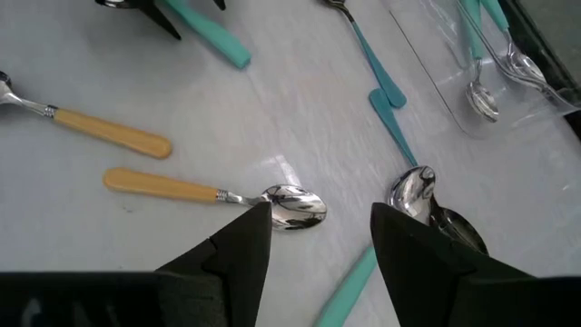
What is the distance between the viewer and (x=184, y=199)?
0.262m

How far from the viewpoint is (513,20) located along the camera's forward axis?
1.247 ft

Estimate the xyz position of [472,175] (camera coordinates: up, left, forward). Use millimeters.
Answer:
(-12, -195, 321)

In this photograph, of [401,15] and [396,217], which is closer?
[396,217]

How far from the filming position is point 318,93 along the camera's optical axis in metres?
0.313

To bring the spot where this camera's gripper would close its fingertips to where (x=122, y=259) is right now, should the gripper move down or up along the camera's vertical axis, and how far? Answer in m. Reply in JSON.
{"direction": "down", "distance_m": 0.059}

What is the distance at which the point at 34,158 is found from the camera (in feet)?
0.817

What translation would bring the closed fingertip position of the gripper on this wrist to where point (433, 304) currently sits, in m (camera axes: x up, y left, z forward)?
(-0.014, -0.021, -0.042)

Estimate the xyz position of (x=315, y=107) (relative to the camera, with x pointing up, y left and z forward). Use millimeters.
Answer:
(60, -22, 308)

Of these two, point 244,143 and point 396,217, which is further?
point 244,143

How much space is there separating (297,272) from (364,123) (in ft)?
0.546

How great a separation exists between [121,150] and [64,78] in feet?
0.292

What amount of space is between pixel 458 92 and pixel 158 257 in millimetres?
364

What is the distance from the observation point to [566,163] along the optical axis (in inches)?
13.65

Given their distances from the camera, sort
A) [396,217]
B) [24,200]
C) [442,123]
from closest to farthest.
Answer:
[396,217], [24,200], [442,123]

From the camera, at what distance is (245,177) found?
27.7 cm

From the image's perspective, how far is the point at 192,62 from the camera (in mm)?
296

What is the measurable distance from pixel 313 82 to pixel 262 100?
0.060 meters

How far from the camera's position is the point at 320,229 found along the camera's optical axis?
0.277 m

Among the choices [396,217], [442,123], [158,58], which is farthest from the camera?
[442,123]

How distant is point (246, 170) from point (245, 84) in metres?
0.091

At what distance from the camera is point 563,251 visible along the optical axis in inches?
12.46

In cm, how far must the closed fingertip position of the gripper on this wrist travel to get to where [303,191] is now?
15.8

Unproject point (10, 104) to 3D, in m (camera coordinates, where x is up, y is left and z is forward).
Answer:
(0.054, 0.250, 0.257)

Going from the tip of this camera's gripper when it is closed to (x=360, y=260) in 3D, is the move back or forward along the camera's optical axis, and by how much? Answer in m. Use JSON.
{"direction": "forward", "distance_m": 0.163}

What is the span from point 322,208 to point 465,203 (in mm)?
165
